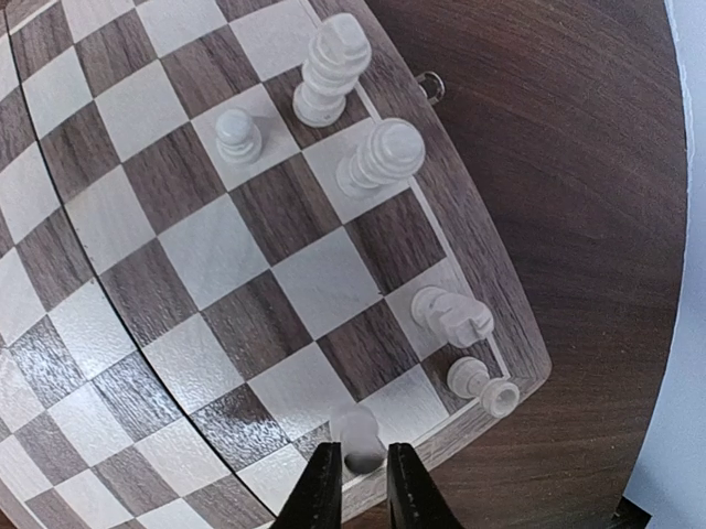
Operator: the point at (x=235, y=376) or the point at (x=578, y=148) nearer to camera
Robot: point at (x=235, y=376)
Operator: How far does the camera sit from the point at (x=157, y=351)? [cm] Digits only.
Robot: 12.0
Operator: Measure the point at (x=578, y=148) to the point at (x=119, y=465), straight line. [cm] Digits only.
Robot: 28.1
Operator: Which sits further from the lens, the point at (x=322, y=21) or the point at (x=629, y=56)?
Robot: point at (x=629, y=56)
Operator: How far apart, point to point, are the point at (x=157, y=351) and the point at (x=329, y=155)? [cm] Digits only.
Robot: 9.5
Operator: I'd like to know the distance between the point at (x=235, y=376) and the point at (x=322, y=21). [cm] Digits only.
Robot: 14.0
